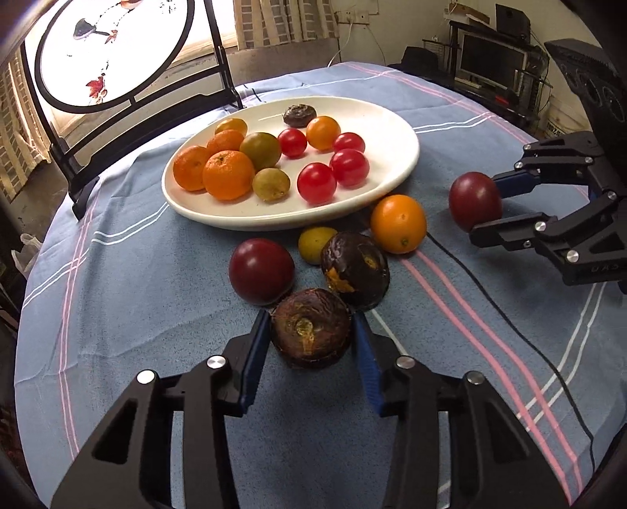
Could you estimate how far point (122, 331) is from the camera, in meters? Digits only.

0.135

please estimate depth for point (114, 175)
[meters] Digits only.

0.307

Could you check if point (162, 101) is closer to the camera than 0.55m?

no

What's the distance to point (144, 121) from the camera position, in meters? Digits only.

0.297

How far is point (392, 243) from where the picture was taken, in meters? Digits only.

0.137

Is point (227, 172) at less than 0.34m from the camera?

yes

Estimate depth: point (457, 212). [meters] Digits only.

0.128

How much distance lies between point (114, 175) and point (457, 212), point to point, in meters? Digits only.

0.493

